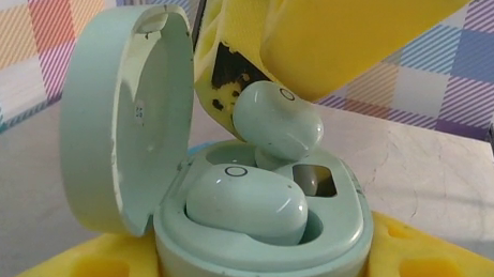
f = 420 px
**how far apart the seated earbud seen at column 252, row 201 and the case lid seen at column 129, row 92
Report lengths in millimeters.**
34 mm.

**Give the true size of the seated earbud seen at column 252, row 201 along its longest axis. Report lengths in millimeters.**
19 mm.

